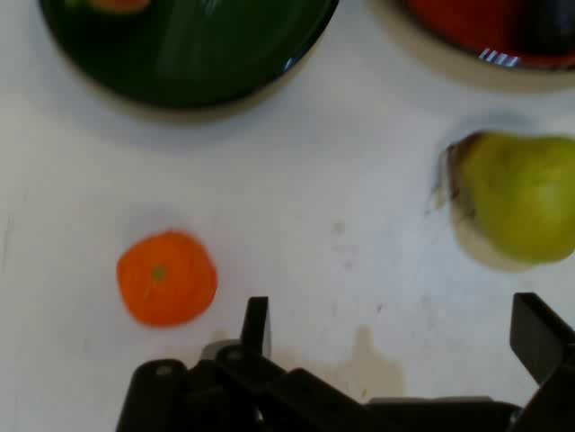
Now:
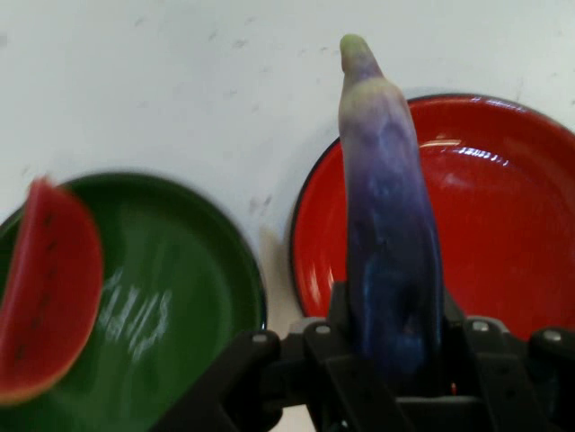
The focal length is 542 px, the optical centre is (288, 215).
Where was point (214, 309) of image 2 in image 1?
out of view
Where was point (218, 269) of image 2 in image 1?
out of view
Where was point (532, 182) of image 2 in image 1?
out of view
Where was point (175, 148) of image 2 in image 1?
out of view
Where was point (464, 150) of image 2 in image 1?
out of view
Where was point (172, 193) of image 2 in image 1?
out of view
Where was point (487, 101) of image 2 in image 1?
out of view
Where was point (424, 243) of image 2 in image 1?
out of view
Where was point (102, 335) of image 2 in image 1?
out of view
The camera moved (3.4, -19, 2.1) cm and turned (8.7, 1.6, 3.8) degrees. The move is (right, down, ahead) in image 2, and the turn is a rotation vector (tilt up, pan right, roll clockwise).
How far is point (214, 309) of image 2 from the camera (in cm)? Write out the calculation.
Same point in image 1: out of view, so can't triangulate
Depth ~ 40.0 cm
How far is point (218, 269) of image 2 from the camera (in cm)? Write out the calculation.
Same point in image 1: out of view, so can't triangulate
Depth ~ 40.4 cm
